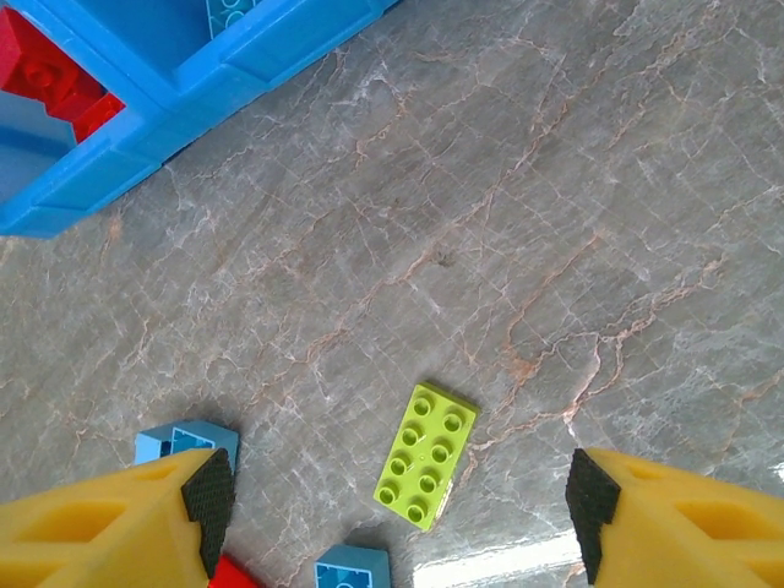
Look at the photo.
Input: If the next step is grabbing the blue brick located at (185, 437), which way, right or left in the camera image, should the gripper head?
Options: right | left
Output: left
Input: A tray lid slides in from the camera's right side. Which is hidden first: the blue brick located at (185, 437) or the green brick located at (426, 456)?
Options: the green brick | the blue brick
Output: the green brick
